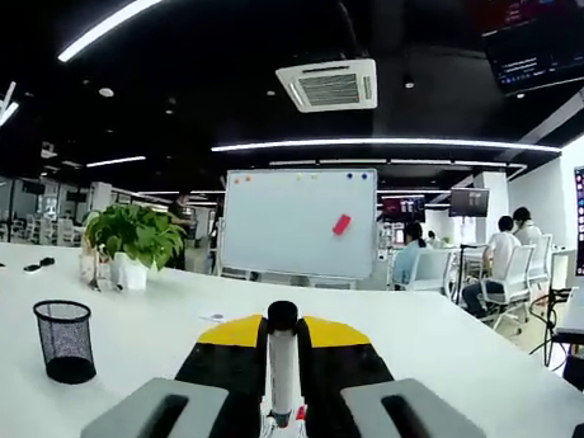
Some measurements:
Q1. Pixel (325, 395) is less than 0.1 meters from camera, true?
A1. Yes.

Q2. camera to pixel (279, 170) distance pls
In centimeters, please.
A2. Roughly 155.2 centimeters from the viewpoint.

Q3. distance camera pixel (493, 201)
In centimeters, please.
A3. Looks like 513.1 centimeters.

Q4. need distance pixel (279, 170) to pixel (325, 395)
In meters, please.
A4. Roughly 1.528 meters.

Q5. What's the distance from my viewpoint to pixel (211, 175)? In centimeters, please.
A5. Roughly 498.9 centimeters.

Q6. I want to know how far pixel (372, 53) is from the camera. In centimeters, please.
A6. 222.0 centimeters or so.

